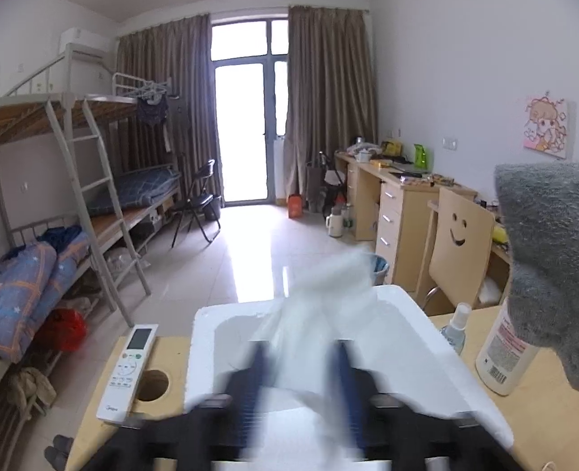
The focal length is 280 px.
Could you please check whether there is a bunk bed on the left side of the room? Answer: Yes, there is a bunk bed with a ladder on the left.
Pixel 396,228 and the white foam box seen at 423,360: which one is nearer to the camera? Answer: the white foam box seen at 423,360
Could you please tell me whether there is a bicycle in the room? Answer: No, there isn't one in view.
What's farther from the viewpoint: the white remote control seen at 128,373 or pixel 253,212? Answer: pixel 253,212
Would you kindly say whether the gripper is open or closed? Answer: The gripper appears to be open, as its blurry dark fingers are apart.
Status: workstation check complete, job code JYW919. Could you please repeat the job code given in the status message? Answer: The job code is JYW919.
How much more distant than the white soft cloth seen at 320,315 is the white bottle seen at 504,355? Answer: 11.4 centimeters
